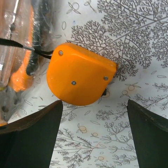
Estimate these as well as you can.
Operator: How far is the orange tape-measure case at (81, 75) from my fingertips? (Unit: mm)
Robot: It measures 38mm.
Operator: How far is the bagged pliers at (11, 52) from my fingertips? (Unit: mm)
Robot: It measures 93mm.
